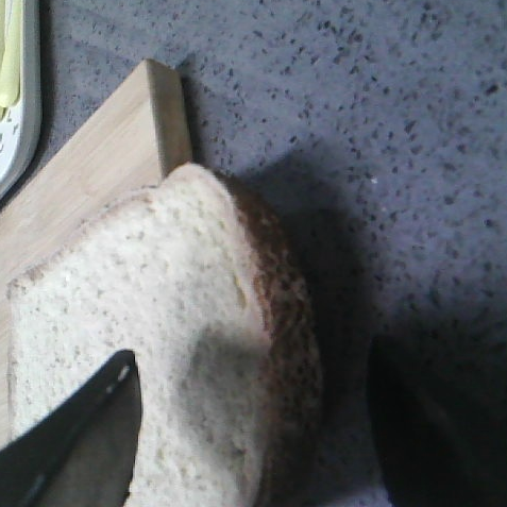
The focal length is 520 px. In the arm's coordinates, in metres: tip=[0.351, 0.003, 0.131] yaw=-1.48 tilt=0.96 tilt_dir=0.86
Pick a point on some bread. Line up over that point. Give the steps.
Bread: pixel (165, 348)
Spot straight below the gripper: (261, 383)
Error right in the image ≈ -0.031 m
Error up in the image ≈ 0.010 m
Image right, in the arm's axes = (cos(yaw), sin(yaw)) = (cos(-1.48), sin(-1.48)) = (0.091, -0.996)
Image up, in the arm's axes = (-sin(yaw), cos(yaw)) = (0.996, 0.091)
Move = error right · image right + error up · image up = -0.031 · (0.091, -0.996) + 0.010 · (0.996, 0.091) = (0.007, 0.032) m
Goal = tip + move = (0.351, 0.003) + (0.007, 0.032) = (0.358, 0.035) m
Length of the move = √(0.007² + 0.032²) = 0.033 m
Already lined up (within 0.02 m)? 0.033 ≥ 0.02, so no
